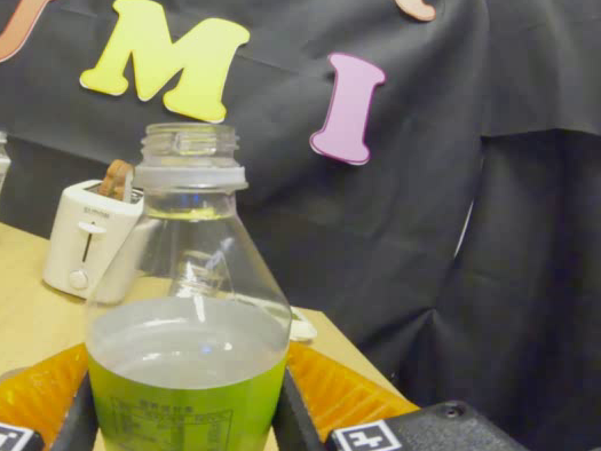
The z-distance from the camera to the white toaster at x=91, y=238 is 41.5 cm.
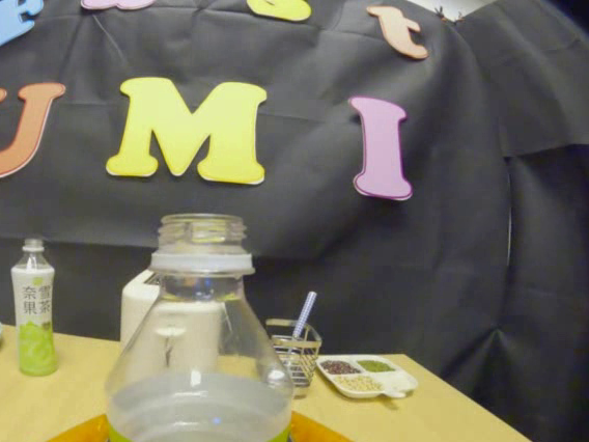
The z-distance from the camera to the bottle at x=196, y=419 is 7.3 cm.
